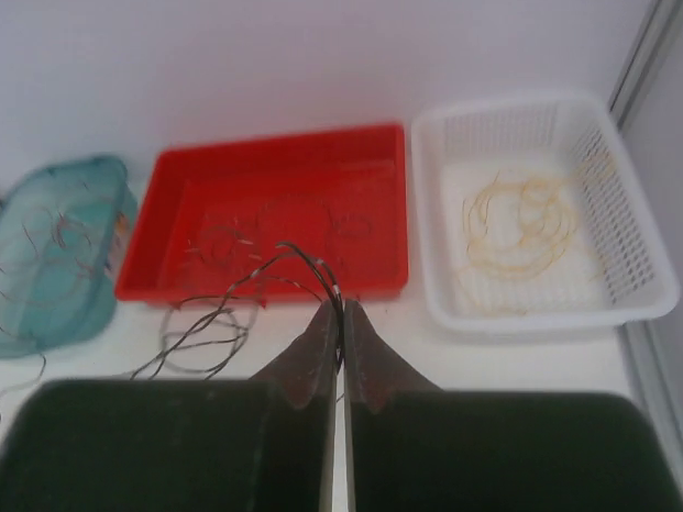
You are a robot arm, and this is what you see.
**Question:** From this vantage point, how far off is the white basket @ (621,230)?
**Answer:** It's about 54.2 cm away.

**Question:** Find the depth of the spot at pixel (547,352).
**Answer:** Maybe 55.1 cm.

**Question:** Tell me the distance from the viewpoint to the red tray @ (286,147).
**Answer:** Depth: 72.8 cm.

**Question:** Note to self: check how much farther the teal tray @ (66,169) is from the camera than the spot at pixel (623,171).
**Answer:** Approximately 25.4 cm.

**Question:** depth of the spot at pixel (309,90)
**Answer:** It's about 64.9 cm away.

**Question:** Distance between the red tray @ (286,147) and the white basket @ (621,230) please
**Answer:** Straight line: 51.2 cm.

